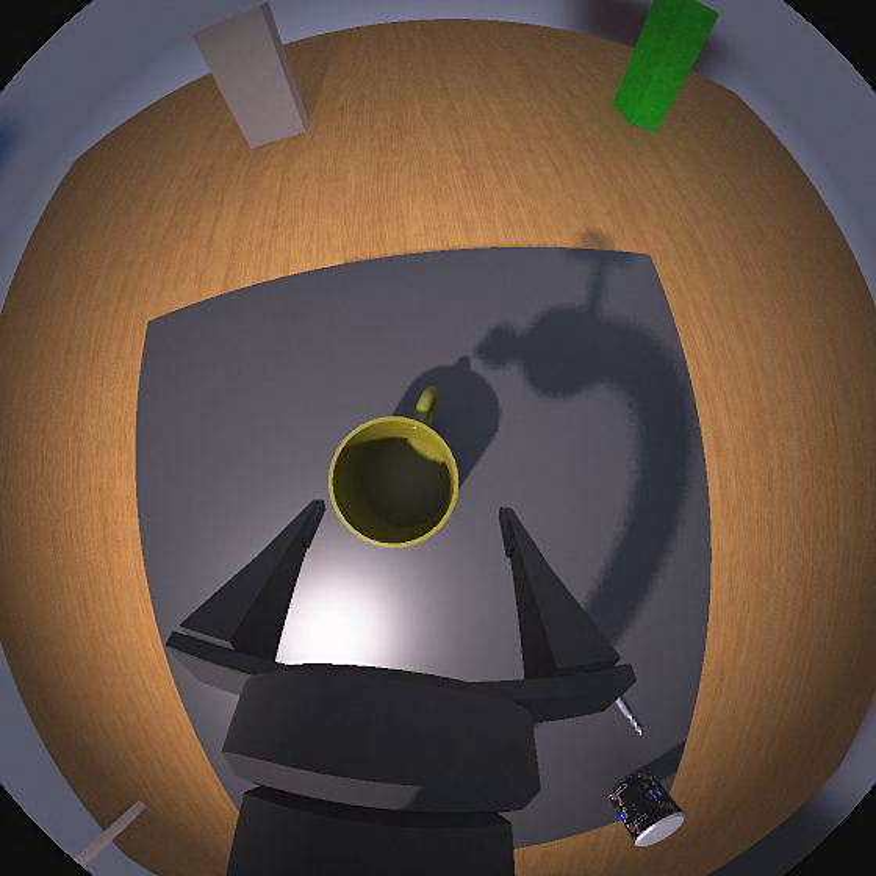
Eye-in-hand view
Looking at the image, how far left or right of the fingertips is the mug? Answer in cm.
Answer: left 3.2
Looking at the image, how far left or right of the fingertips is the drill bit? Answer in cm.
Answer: right 24.1
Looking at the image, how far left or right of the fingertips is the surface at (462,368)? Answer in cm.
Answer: right 3.2
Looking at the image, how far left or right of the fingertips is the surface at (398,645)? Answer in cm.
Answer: left 3.0
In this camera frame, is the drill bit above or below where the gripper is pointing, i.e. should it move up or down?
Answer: down
